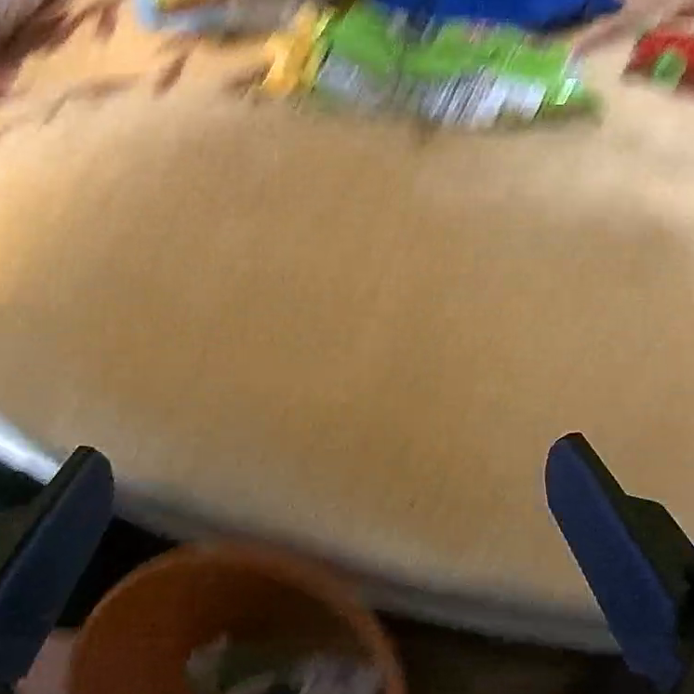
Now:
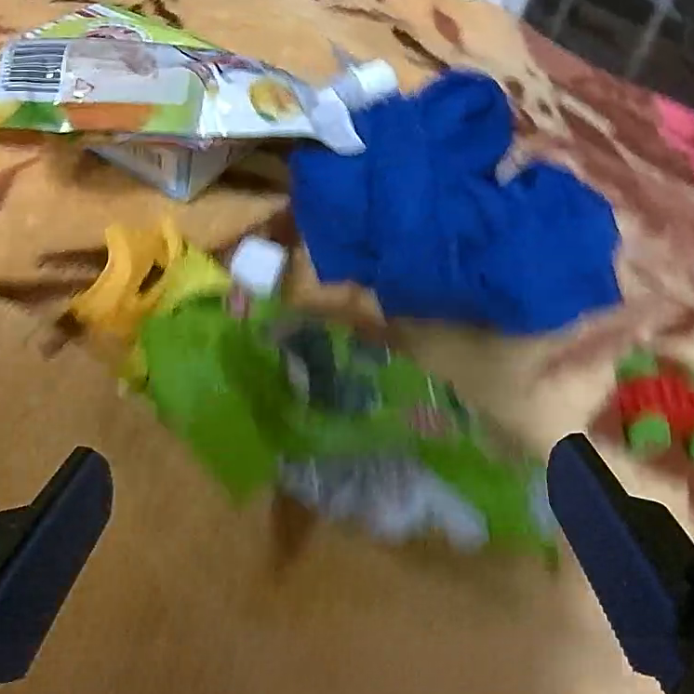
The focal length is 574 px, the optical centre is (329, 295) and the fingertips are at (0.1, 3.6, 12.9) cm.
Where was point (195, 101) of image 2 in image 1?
out of view
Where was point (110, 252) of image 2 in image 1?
[268, 61]
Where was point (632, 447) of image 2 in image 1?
[657, 78]
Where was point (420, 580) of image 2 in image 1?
[509, 138]
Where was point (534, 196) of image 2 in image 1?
out of view
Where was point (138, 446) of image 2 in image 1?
[322, 121]
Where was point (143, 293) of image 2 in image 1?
[298, 60]
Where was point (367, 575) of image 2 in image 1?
[474, 142]
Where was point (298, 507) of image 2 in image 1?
[426, 122]
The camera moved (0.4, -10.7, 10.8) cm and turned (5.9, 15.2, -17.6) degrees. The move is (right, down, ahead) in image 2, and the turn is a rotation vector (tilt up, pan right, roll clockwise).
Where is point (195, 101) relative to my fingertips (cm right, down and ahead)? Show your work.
Same point in image 1: out of view, so can't triangulate
Depth by eye ≈ 18.4 cm
Right of the camera ≈ -4.5 cm
Down from the camera ≈ -6.6 cm
Offset = (right, down, depth) - fingertips = (-4.5, -6.6, 18.4) - (0.1, 3.6, 12.9) = (-4.6, -10.2, 5.5) cm
Between the fingers? no
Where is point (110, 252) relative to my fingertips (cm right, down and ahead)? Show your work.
Same point in image 1: (268, 61)
Lens distortion: too large to triangulate
Depth by eye ≈ 21.0 cm
Right of the camera ≈ -8.5 cm
Down from the camera ≈ -1.6 cm
Offset = (right, down, depth) - fingertips = (-8.5, -1.6, 21.0) - (0.1, 3.6, 12.9) = (-8.6, -5.2, 8.1) cm
Between the fingers? no
